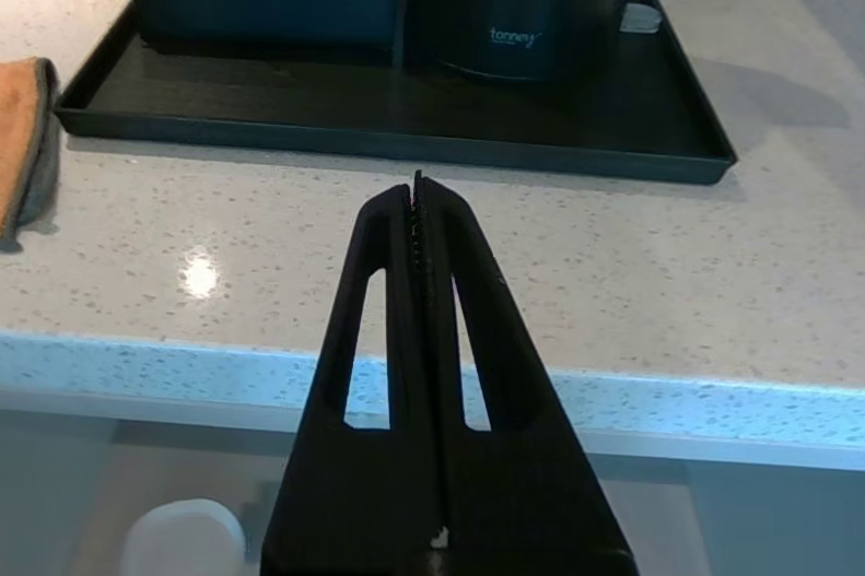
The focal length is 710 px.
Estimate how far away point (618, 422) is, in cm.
30.2
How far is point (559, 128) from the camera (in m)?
0.390
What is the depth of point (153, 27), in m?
0.449
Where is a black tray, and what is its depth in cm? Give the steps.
Position in the image: (322, 101)
Opposite edges: (91, 55), (709, 103)
Size in the image = sqrt((709 - 91)^2 + (103 - 55)^2) = 620 px
Physical size ≈ 35.3 cm
Distance from the camera = focal length * physical size / size in the image = 710 * 35.3 / 620 = 40.4 cm
